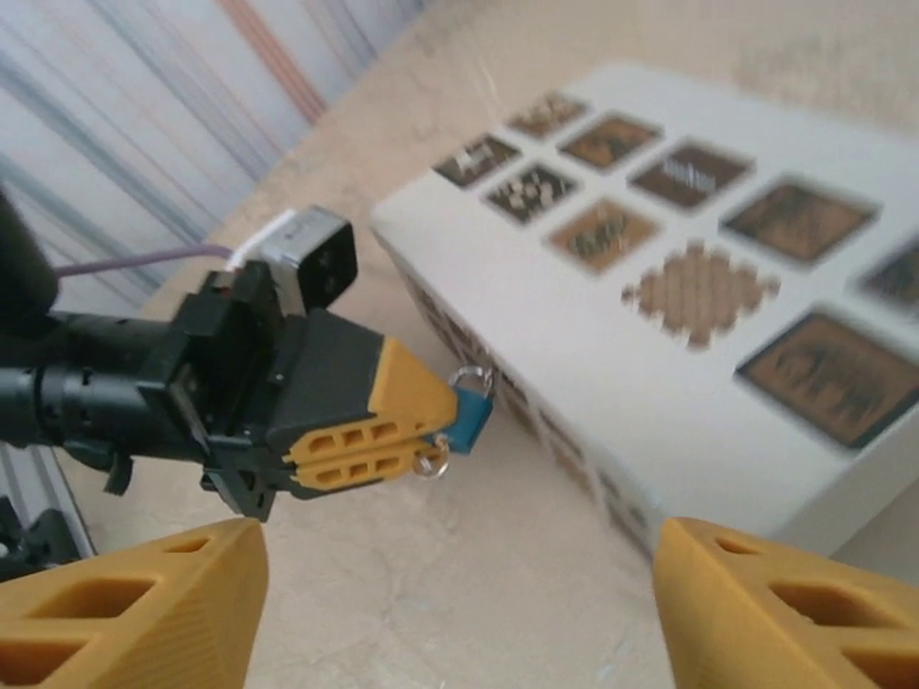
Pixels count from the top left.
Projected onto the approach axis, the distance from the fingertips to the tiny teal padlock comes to 13cm.
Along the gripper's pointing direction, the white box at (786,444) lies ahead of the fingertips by 6cm.
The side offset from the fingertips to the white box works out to 9cm to the right.
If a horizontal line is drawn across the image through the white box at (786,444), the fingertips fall below it.
